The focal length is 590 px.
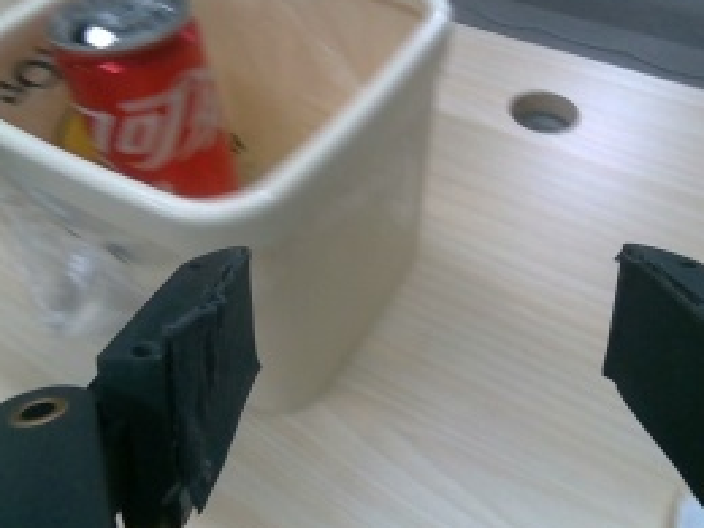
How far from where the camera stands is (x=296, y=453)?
0.275 m

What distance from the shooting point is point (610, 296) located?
31.7 cm

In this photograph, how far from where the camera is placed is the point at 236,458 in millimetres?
275

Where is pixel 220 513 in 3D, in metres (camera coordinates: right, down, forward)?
(-0.056, 0.108, 0.262)

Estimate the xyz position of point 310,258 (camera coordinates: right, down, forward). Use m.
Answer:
(-0.014, -0.002, 0.210)

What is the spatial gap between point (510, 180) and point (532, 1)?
5.302ft

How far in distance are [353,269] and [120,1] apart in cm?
14.0

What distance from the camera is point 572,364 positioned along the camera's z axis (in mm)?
293

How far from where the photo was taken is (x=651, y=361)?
0.276ft

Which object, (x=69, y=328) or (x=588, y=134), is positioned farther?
(x=588, y=134)

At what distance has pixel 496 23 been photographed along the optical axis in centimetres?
166.6

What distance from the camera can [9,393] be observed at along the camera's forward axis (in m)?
0.303

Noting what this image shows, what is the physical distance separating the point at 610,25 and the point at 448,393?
1.696m

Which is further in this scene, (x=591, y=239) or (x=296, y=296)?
(x=591, y=239)

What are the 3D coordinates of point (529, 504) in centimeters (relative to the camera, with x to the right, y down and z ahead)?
(7.7, 10.4, 25.5)

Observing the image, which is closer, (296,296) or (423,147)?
(296,296)

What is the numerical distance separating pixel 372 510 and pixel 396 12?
218mm

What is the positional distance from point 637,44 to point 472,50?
137.4cm

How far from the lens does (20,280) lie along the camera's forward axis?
1.141ft

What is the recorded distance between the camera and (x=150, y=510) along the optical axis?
7.1 centimetres

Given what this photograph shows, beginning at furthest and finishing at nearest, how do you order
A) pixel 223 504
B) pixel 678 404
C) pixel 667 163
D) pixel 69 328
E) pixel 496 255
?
1. pixel 667 163
2. pixel 496 255
3. pixel 223 504
4. pixel 69 328
5. pixel 678 404

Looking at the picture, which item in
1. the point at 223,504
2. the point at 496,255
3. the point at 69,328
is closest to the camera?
the point at 69,328

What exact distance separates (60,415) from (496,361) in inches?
10.17
